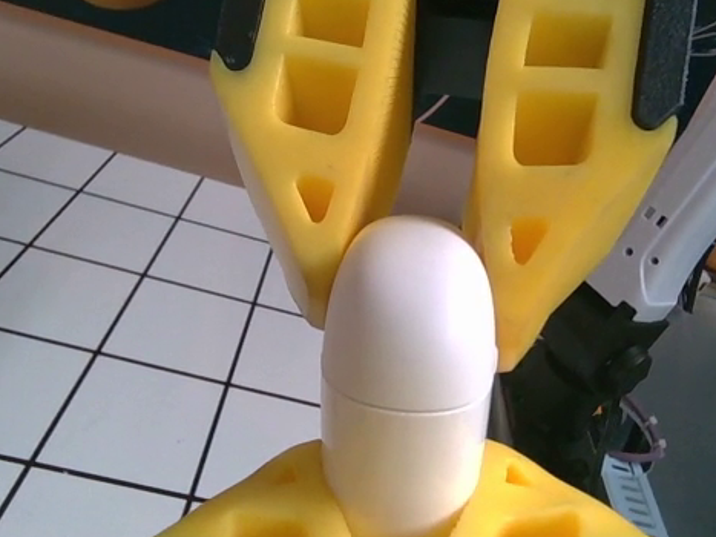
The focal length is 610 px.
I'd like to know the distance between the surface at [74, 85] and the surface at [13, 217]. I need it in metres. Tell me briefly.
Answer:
I'd say 0.228 m.
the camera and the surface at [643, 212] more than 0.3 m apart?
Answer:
Yes.
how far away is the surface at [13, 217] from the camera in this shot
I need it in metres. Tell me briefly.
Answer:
Close to 0.554 m.
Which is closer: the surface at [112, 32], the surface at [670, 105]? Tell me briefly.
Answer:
Going with the surface at [670, 105].
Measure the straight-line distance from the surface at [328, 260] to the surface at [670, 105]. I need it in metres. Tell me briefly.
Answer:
approx 0.050 m
